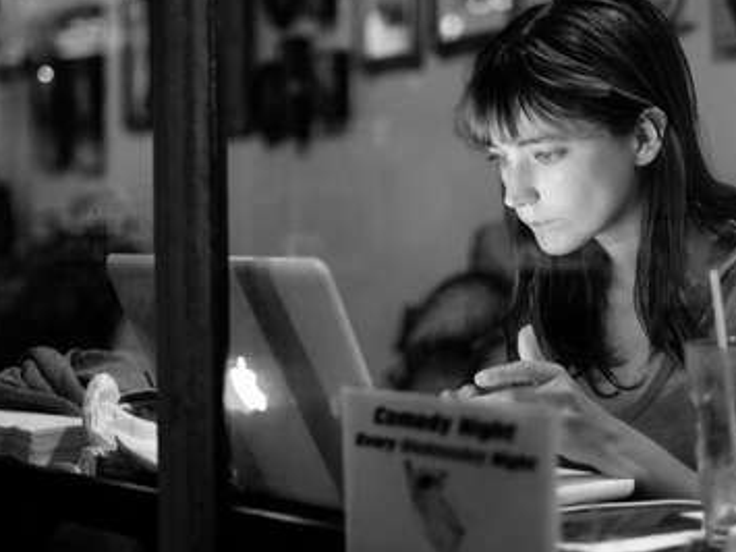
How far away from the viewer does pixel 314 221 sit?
3.52 m

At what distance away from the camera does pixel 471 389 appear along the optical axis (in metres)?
1.29

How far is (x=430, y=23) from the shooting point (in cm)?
326

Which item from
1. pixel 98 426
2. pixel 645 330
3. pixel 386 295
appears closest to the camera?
pixel 98 426

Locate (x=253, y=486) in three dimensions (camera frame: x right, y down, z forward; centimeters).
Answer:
(-12, 22, 124)

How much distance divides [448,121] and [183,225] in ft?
6.93

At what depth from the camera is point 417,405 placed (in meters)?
0.96

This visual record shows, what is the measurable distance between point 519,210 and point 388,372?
151 cm

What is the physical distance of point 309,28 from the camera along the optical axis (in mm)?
3548

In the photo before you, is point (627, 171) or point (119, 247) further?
point (119, 247)

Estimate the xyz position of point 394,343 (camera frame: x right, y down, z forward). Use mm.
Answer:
(72, 180, 3227)

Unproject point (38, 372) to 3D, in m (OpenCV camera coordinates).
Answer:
(-0.49, 0.14, 1.80)

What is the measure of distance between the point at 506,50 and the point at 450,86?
1.53m

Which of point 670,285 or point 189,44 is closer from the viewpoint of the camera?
point 189,44

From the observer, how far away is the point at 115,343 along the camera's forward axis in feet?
6.49

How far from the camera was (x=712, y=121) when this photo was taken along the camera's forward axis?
2414 mm

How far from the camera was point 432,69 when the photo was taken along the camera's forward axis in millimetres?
3280

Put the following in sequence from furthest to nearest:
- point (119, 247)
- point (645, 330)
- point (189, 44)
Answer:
point (119, 247) → point (645, 330) → point (189, 44)

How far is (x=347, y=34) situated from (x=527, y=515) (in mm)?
2744

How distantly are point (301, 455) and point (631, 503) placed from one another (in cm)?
33

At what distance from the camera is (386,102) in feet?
11.2

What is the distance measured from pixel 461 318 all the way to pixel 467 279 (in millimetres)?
107

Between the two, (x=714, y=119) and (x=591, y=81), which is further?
(x=714, y=119)
